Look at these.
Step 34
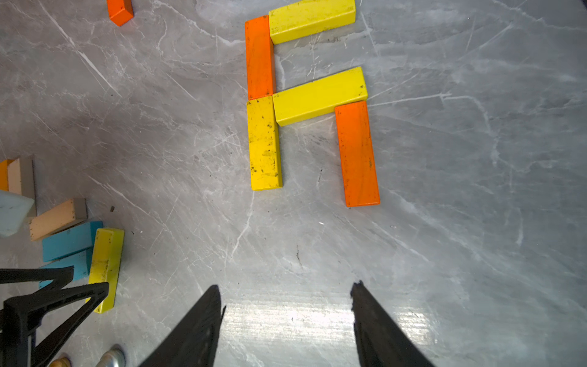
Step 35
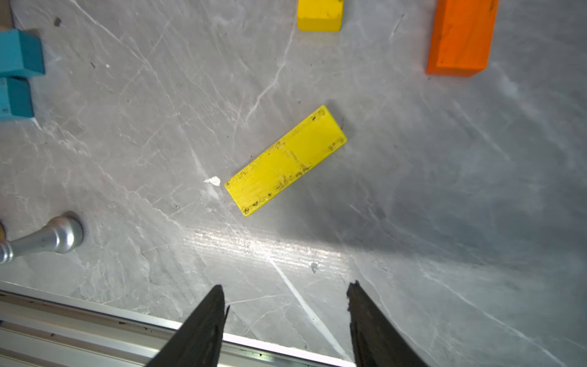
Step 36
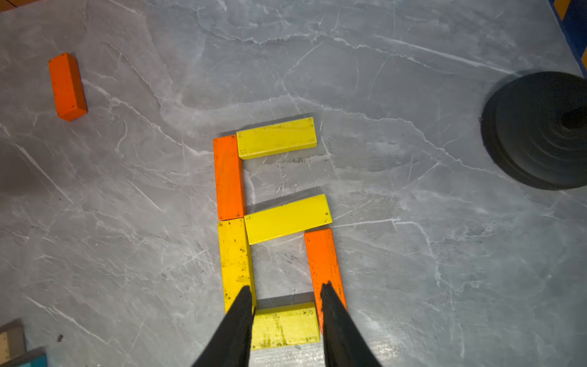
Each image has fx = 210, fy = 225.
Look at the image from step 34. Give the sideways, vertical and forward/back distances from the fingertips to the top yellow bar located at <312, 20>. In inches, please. 1 inch right; 5 inches up; 8 inches forward
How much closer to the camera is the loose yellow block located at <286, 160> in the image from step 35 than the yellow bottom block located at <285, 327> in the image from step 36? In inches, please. 2 inches
